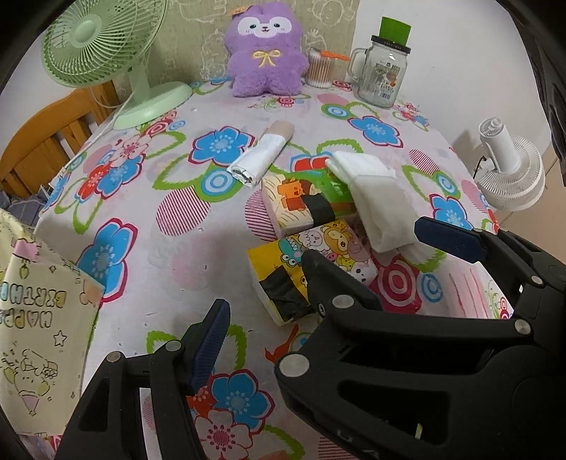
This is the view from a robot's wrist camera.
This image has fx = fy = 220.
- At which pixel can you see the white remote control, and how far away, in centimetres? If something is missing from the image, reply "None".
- None
- Is a cotton-swab tub visible? Return a boolean.
- true
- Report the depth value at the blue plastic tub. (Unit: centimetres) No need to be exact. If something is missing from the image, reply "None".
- None
- Which one's further back, point 265,375 or point 295,184?
- Point 295,184 is further.
- What's the depth of point 207,191 in this frame? (Unit: centimetres) No need to be exact.
- It's roughly 19 cm from the lens.
